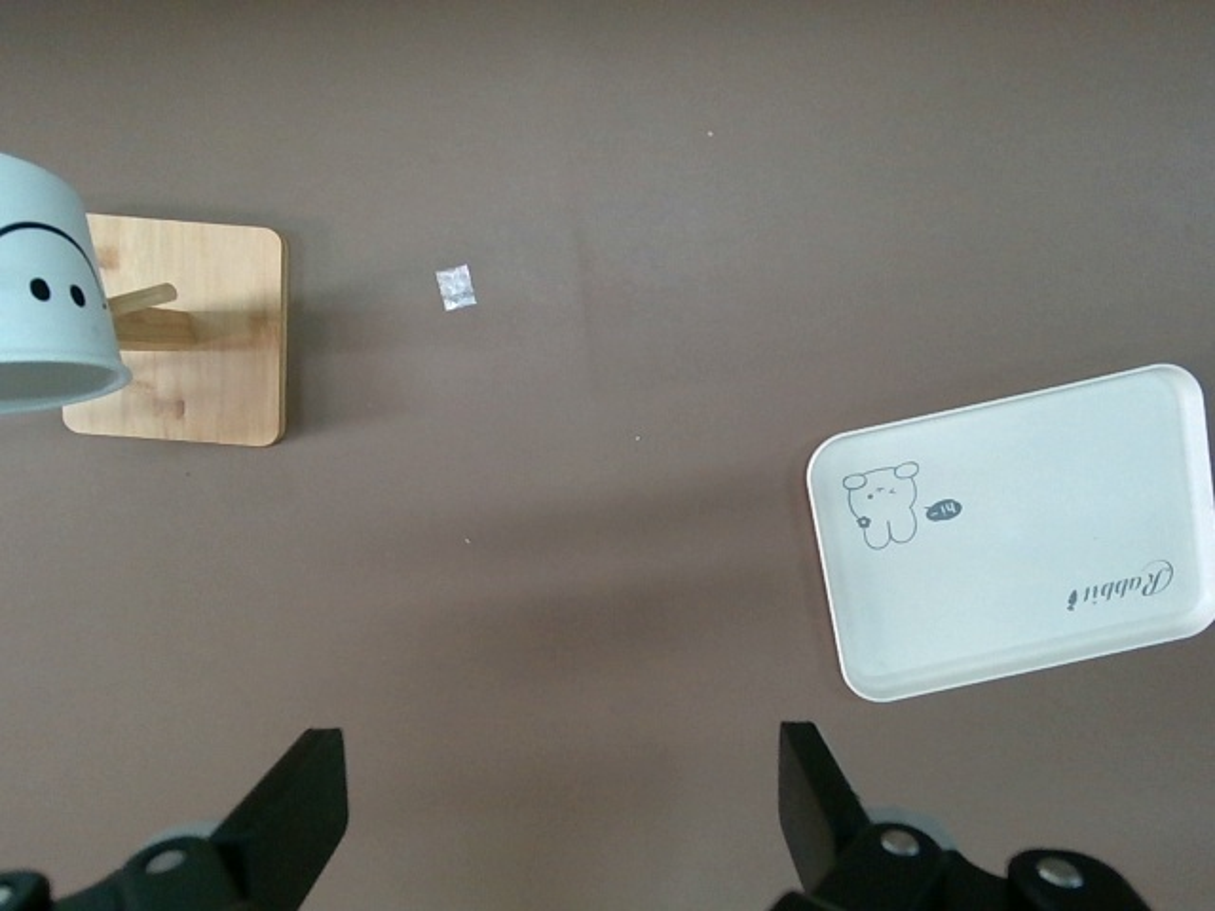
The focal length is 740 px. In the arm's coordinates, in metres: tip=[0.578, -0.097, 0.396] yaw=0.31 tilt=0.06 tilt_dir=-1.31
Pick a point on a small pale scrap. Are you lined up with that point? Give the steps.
Small pale scrap: at (452, 279)
Going straight down, the gripper lands at: (602, 465)
Error right in the picture: about -0.108 m
Error up in the picture: about 0.141 m
Picture right, in the arm's axes = (cos(yaw), sin(yaw)) = (cos(0.31), sin(0.31)) = (0.952, 0.305)
Picture up, in the arm's axes = (-sin(yaw), cos(yaw)) = (-0.305, 0.952)
Move = error right * picture right + error up * picture up = -0.108 * (0.952, 0.305) + 0.141 * (-0.305, 0.952) = (-0.146, 0.101) m
New position = tip + move = (0.578, -0.097) + (-0.146, 0.101) = (0.432, 0.004) m
Length of the move = sqrt((-0.146)^2 + 0.101^2) = 0.178 m
Lined up (within 0.02 m)? 0.178 >= 0.02, so no
